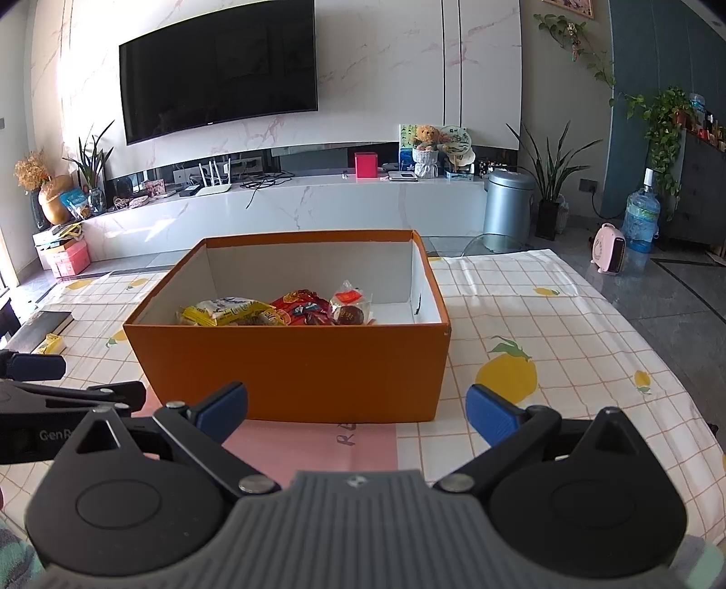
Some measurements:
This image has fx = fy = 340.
nearer to lens (the lemon-print tablecloth at (x=545, y=326) / the spot at (x=316, y=51)): The lemon-print tablecloth at (x=545, y=326).
more distant of the spot at (x=93, y=125) / the spot at (x=352, y=432): The spot at (x=93, y=125).
the spot at (x=607, y=274) distance from lens: 4.7 feet.
the spot at (x=381, y=354) camera depth: 0.9 feet.
